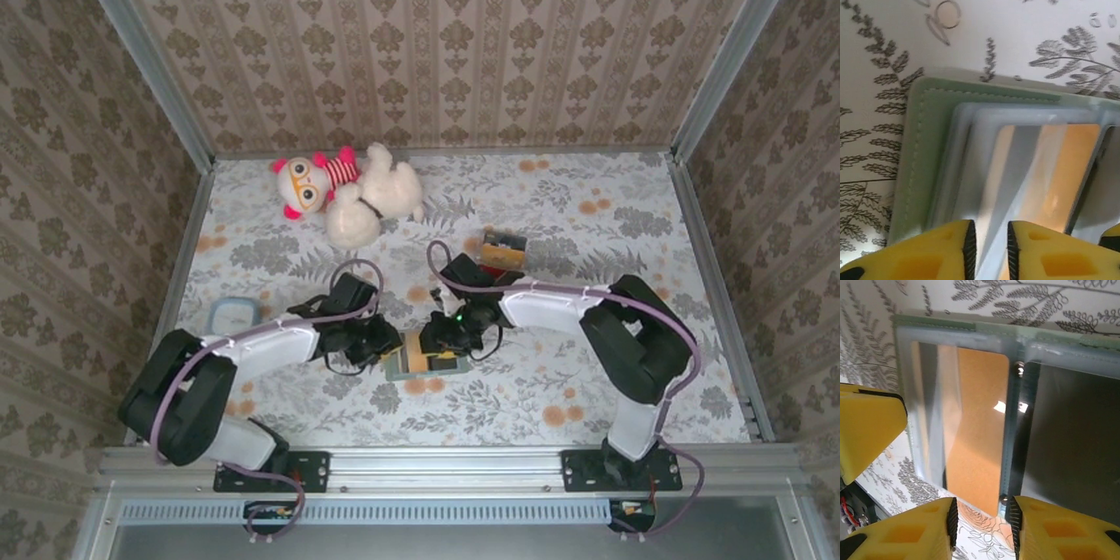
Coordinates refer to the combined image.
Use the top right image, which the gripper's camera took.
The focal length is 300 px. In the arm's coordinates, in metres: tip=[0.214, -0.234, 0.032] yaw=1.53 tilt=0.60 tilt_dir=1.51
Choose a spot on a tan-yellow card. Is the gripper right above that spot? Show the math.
Tan-yellow card: at (1079, 162)
Where the gripper would land: (974, 214)
Gap right in the image ≈ 0.051 m
Gap up in the image ≈ 0.002 m
Image right, in the arm's axes = (cos(yaw), sin(yaw)) = (cos(1.53), sin(1.53)) = (0.041, 0.999)
Image up, in the arm's axes = (-sin(yaw), cos(yaw)) = (-0.999, 0.041)
Move = gap right · image right + gap up · image up = 0.051 · (0.041, 0.999) + 0.002 · (-0.999, 0.041) = (0.000, 0.051) m
New position = tip + move = (0.214, -0.234) + (0.000, 0.051) = (0.214, -0.183) m
Length of the move = √(0.000² + 0.051²) = 0.051 m
Lined up (within 0.02 m)? 0.051 ≥ 0.02, so no
